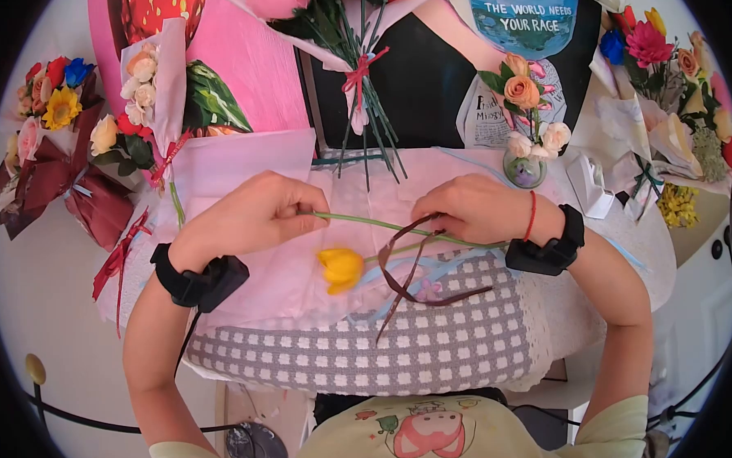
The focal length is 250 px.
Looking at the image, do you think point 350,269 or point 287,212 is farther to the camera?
point 350,269

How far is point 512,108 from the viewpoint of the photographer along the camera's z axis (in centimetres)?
24.6

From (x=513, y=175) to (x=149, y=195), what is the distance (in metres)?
0.738

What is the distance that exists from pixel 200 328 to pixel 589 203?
59.6 centimetres

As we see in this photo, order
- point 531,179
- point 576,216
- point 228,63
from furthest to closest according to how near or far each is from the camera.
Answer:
point 531,179 → point 228,63 → point 576,216

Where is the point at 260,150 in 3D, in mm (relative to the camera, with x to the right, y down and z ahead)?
(-160, -116, 342)

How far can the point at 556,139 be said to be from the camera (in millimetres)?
238

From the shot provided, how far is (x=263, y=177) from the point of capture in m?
0.194

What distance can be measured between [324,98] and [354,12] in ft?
0.525

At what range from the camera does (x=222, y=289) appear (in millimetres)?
221

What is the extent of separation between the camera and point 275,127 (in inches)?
13.43

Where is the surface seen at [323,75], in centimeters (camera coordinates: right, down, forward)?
(-6.2, -22.4, 31.5)

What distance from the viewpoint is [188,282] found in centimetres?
16.3

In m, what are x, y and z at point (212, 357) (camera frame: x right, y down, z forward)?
(-0.184, 0.156, 0.232)

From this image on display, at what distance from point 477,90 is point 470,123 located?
60mm

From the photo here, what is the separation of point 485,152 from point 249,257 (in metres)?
0.395

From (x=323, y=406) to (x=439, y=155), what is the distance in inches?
19.61

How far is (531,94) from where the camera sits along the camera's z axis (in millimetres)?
213

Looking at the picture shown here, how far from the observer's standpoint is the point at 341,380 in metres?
0.219

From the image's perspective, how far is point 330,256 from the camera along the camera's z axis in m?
0.262

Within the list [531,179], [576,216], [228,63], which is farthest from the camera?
[531,179]
